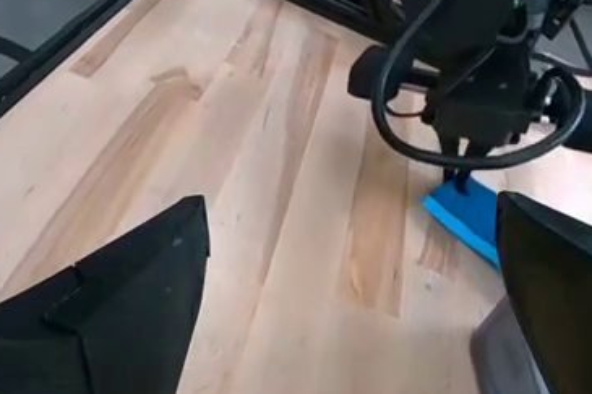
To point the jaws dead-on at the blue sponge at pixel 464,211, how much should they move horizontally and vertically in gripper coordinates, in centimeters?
10.7 to the right, 14.3 down
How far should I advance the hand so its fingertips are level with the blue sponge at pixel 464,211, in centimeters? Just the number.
26.6
